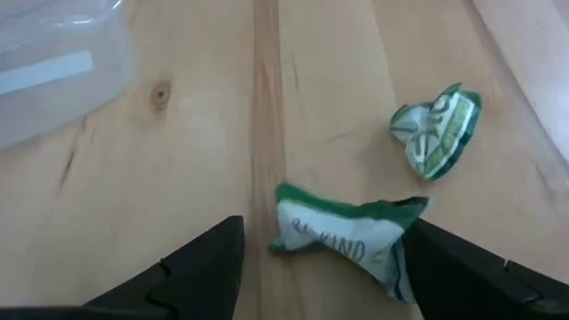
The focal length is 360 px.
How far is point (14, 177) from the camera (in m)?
0.120
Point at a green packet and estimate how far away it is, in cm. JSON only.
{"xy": [358, 231], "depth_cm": 10.2}
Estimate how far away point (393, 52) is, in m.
0.153
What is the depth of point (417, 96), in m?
0.141
